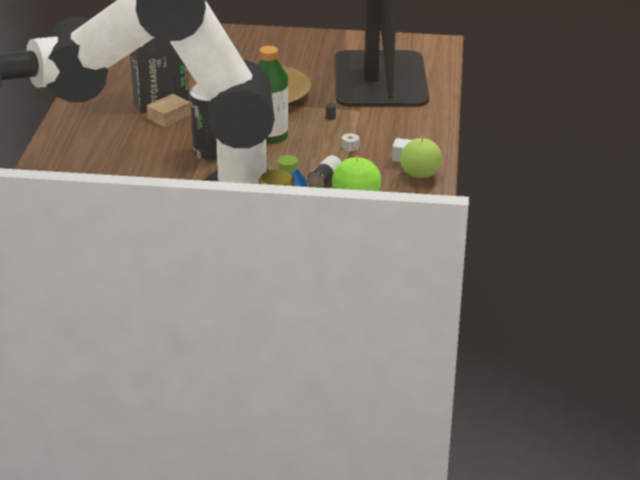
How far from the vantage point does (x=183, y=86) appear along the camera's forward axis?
8.040ft

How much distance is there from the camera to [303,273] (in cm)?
181.3

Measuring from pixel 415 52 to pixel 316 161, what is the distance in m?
0.45

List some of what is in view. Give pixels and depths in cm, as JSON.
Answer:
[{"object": "monitor", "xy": [368, 67], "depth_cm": 251.6}, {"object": "battery", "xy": [323, 172], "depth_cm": 221.0}]

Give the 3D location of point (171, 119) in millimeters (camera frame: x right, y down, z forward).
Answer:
(-261, -212, 2402)

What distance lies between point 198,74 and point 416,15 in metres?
2.59

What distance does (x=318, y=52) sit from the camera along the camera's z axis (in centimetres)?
265.8

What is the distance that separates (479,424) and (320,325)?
3.403 feet

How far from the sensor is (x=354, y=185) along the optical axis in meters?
2.14

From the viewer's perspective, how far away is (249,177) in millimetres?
2121

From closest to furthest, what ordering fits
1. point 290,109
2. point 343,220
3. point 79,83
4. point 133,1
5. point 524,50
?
point 343,220 → point 133,1 → point 79,83 → point 290,109 → point 524,50

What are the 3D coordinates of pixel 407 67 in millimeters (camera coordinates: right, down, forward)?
(165, -326, 2583)

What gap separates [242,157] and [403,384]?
451 mm

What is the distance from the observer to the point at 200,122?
225.5 centimetres

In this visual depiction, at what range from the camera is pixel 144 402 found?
6.449 ft

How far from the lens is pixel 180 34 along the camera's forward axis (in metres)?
1.96

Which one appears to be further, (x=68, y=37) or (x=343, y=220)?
(x=68, y=37)
